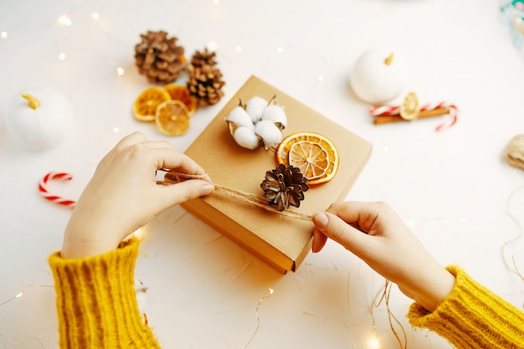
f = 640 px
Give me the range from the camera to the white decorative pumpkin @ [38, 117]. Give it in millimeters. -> 692 millimeters.
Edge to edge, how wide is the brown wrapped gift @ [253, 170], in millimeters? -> 159 millimeters.
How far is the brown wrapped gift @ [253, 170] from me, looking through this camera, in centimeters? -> 67.0 centimeters.
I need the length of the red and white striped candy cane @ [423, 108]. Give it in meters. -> 0.104 meters.
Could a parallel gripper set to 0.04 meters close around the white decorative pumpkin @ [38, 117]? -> No.
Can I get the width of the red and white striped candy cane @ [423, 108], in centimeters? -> 3.4 centimeters.
